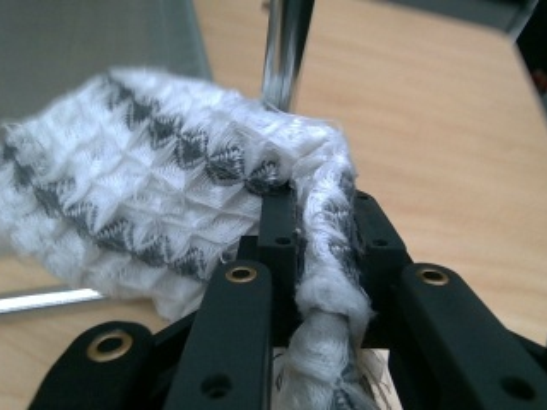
**depth from camera for point [74, 298]
Report lengths in centimetres.**
I'd estimate 15.5cm.

**how far away is point [382, 89] from the camera in this shot
Report lengths in centimetres.**
The camera is 29.7cm from point [382, 89].

**Let me know whether point [308, 62] is farther from the camera than 20cm. Answer yes or no.**
yes

**Which of point [499, 128] and point [236, 130] is at the front, depth-wise?**
Point [236, 130] is the nearer one.

**Under 20cm from the camera, point [296, 137]? Answer yes or no.**
yes

